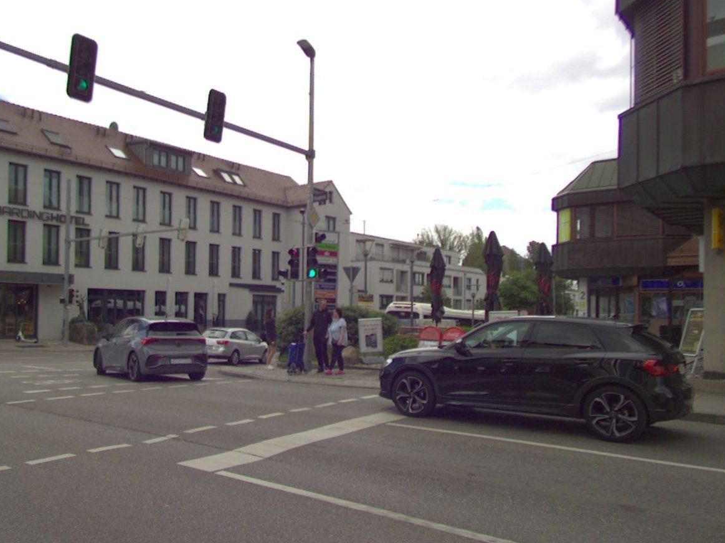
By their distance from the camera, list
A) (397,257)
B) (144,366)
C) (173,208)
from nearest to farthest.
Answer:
(144,366)
(173,208)
(397,257)

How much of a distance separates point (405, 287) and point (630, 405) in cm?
6541

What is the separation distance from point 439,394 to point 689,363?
9.56 ft

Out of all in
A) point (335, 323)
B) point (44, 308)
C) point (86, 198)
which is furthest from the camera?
point (86, 198)

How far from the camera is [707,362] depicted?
7454 mm

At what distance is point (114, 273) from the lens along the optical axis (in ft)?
124

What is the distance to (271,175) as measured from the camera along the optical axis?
58538 mm

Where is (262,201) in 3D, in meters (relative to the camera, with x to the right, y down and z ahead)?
(-8.12, -5.46, 49.70)

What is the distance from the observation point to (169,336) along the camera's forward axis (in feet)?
43.6

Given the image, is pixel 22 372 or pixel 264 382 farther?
pixel 22 372

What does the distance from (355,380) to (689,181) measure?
6988mm

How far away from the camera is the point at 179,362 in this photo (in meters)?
13.3

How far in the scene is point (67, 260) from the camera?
104 feet

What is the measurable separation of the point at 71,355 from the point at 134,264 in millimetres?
15007

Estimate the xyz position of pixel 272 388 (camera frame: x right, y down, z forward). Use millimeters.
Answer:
(-1833, 2297, 12358)

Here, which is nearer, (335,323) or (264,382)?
(264,382)

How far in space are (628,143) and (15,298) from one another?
35.6 metres

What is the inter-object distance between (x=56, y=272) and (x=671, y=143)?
32.8 meters

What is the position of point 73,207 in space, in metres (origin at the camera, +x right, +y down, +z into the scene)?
(-17.50, -3.83, 35.62)

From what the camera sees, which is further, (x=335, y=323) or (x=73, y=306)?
(x=73, y=306)

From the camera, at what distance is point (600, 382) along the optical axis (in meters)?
7.75

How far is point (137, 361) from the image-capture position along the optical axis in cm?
1354

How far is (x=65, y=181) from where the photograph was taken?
35275mm
